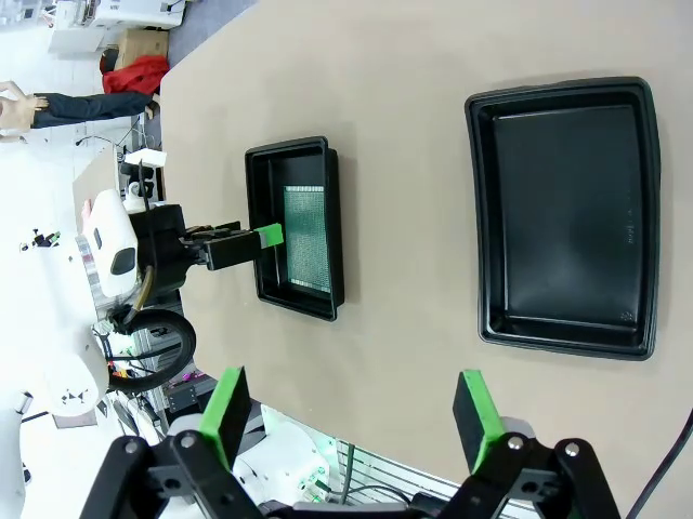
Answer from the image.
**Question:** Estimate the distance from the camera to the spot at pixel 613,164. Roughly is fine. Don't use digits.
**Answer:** Twenty-two centimetres

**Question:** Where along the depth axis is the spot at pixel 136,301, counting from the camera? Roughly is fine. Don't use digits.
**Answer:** Thirty-two centimetres

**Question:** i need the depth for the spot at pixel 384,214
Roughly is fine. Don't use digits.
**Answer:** Thirty-seven centimetres

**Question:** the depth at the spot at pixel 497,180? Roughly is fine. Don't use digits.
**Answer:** Twenty-eight centimetres

